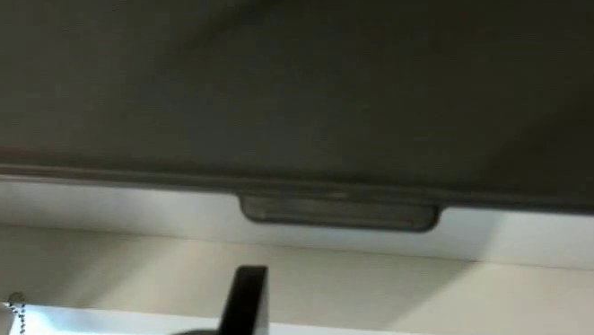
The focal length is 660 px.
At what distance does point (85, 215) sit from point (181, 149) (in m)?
0.600

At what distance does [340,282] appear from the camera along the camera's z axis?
2.372ft

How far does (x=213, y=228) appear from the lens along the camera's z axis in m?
0.715

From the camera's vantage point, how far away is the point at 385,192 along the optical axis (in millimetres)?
152

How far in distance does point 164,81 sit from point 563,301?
65.4 centimetres

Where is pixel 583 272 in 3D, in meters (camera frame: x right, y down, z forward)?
(0.323, 0.118, 0.725)

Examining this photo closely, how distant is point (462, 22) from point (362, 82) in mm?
31

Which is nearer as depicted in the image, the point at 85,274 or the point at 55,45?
the point at 55,45

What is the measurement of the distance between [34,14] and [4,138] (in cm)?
3.4

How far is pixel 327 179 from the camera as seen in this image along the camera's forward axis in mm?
154

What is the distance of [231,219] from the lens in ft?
2.296

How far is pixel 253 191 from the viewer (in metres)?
0.155

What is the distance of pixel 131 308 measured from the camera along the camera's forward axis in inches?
27.30

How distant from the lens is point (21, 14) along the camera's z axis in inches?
6.76

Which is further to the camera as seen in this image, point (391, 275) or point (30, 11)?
point (391, 275)

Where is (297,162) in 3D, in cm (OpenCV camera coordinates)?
(0.0, -0.1, 15.5)

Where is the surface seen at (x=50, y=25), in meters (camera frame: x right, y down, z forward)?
(-0.062, -0.035, 0.170)

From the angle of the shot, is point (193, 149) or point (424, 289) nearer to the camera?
point (193, 149)

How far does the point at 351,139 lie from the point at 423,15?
0.039m

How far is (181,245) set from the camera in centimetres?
73.2
